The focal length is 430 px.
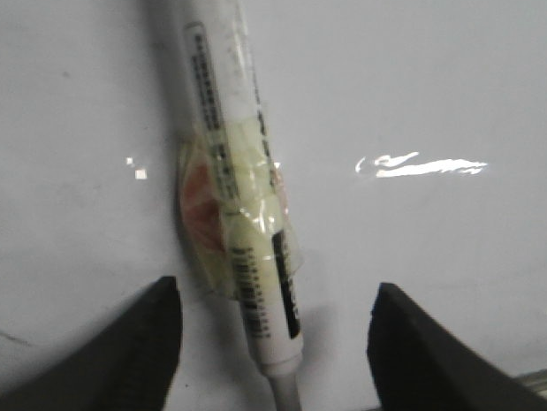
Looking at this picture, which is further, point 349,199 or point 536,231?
point 536,231

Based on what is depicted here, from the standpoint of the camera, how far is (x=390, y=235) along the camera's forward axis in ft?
0.467

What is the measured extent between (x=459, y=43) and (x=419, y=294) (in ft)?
0.276

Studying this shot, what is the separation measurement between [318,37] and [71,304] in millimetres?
97

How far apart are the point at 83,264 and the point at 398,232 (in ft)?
0.310

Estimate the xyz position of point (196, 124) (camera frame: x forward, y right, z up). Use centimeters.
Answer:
(11.6, -2.1, 2.2)

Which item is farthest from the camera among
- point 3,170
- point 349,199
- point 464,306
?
point 464,306

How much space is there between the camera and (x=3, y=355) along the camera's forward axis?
0.109 metres

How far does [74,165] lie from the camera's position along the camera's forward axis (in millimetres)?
106

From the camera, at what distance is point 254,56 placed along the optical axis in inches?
4.61

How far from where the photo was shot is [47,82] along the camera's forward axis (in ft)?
0.333

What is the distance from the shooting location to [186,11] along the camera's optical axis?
0.332ft

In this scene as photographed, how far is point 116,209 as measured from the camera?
0.111m

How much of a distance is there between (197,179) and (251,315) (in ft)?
0.119

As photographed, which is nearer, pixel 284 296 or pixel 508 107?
pixel 284 296

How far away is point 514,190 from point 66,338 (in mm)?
153

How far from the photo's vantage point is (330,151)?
0.130 metres

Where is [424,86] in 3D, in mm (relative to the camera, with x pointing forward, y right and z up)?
(139, 48, 38)

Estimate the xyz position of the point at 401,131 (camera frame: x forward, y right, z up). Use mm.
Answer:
(138, 41, 24)

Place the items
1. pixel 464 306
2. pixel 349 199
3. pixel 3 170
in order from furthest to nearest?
pixel 464 306, pixel 349 199, pixel 3 170

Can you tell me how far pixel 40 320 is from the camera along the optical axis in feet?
0.361

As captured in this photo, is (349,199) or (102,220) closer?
(102,220)

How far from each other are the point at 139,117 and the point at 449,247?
0.110 meters
